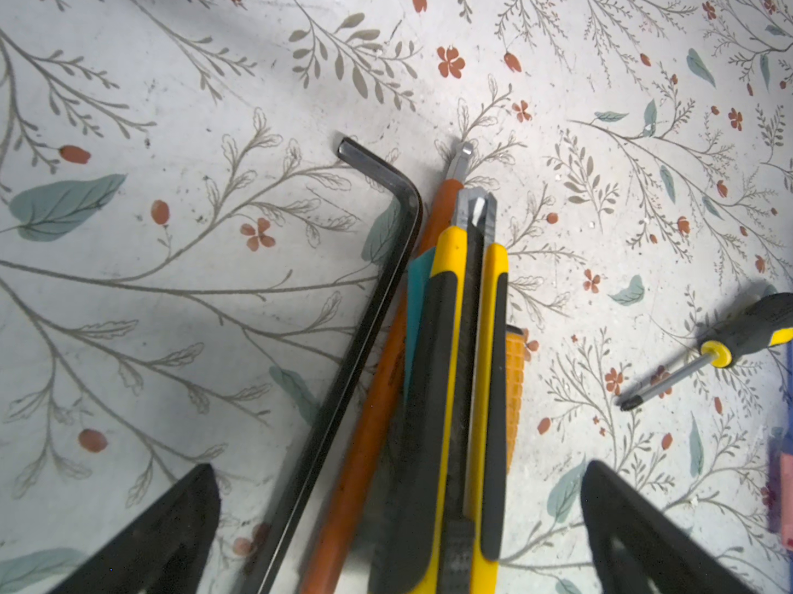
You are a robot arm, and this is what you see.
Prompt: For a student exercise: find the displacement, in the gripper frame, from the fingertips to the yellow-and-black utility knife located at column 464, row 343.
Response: Right by 1.0 inches / up by 0.3 inches / forward by 1.7 inches

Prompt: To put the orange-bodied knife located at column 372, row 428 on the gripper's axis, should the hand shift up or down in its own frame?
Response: Down

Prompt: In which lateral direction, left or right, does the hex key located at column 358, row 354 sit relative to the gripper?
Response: Left

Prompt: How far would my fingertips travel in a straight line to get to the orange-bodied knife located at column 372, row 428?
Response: 1.9 inches

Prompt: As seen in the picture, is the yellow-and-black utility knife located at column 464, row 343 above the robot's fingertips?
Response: Yes

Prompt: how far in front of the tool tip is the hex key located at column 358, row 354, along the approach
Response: 2.2 inches

